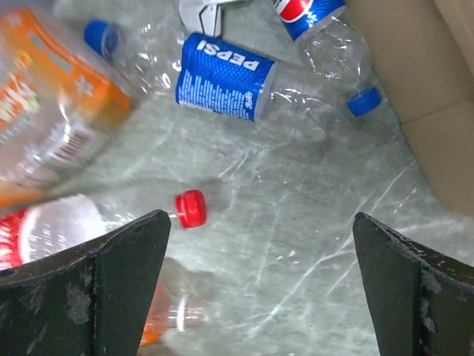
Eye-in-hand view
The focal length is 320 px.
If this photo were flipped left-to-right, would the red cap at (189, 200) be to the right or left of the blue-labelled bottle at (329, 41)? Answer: Right.
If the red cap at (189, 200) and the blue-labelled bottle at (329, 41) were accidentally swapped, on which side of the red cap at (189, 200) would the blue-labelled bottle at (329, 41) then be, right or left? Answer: Left.
